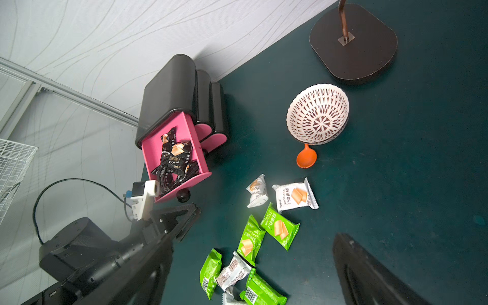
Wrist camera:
Q: How should the orange spoon at x=307, y=156 be displaced, using the camera's left/right, up/down and forward/back directions, so that it sits where the patterned bowl at x=317, y=116 is? Measure in meters. Roughly is fine.
A: right 0.02 meters, up 0.08 meters, forward 0.00 meters
Q: Tell me: which way should the gripper move sideways to avoid the white biscuit-printed packet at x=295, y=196, left or right?
A: left
Q: In the image, should the patterned bowl at x=317, y=116 move up or down to reach the white biscuit-printed packet?
A: down
